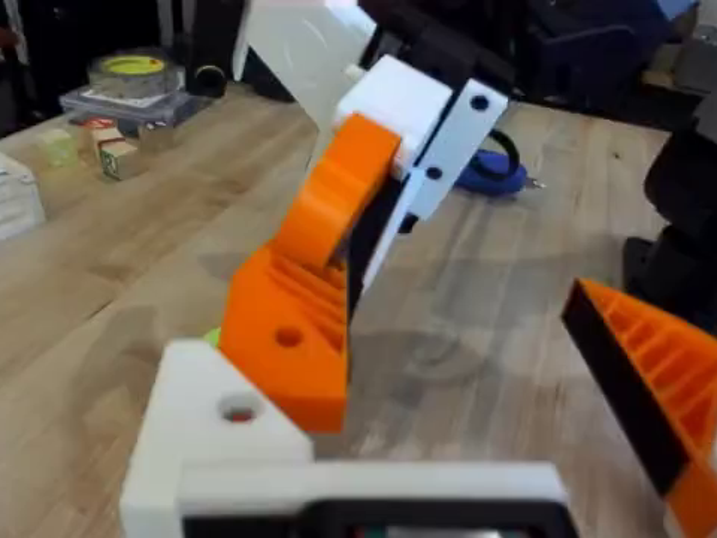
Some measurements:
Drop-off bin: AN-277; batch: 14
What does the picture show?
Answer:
A wrist-camera view of orange and white gripper parts above a wooden tabletop, with small blocks, a roll of tape and a blue-handled object in the background.
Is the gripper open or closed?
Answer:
Open
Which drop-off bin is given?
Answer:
AN-277
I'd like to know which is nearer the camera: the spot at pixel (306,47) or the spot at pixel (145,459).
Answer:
The spot at pixel (145,459)
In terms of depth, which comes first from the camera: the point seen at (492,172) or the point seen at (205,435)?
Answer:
The point seen at (205,435)
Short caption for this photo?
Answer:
Orange and white gripper over a wooden table
